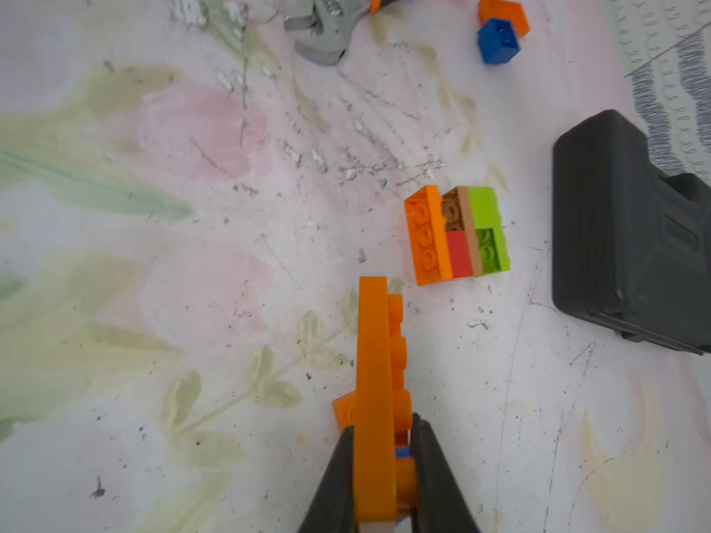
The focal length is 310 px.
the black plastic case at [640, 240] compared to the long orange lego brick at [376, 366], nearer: the long orange lego brick
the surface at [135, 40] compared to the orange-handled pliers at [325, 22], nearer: the surface at [135, 40]
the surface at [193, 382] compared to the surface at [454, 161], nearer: the surface at [193, 382]
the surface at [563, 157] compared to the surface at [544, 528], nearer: the surface at [544, 528]
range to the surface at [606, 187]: 10.3in
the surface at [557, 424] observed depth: 10.6in
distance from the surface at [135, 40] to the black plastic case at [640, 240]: 15.5in
